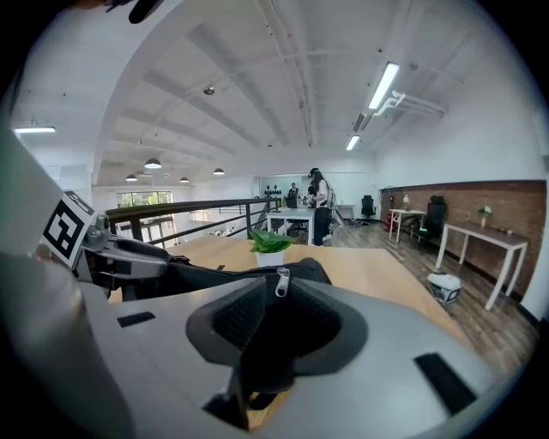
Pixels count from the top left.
Input: What is the depth value of the surface at (268, 257) (centimeters)?
Output: Approximately 39.6 centimetres.
Input: Okay, how far behind the surface at (184, 261) does the surface at (325, 250) sit (centimeters)?
Output: Depth difference is 32.9 centimetres.
Input: Which one is more in the foreground, the surface at (365, 167) or the surface at (251, 178)?
Output: The surface at (365, 167) is in front.
Input: Taking the surface at (364, 293) as the closer one, how much farther is the surface at (323, 191) (centimeters)?
Output: Depth difference is 200.0 centimetres.
Input: Find the real distance, not the image one, between the surface at (325, 250) and the surface at (364, 293). (Unit: centimeters)
Output: About 32.8 centimetres.
